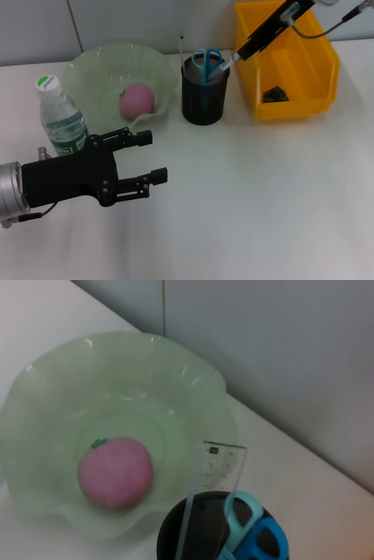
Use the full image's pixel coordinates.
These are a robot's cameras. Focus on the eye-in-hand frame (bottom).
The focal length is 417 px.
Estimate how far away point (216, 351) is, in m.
0.451
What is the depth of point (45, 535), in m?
0.376
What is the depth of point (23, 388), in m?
0.396
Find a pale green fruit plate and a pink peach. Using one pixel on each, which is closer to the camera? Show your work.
Pale green fruit plate: at (36, 404), depth ≈ 40.5 cm
Pink peach: at (115, 472), depth ≈ 34.7 cm
Compare the depths: 34.7 < 40.5
Closer: pink peach
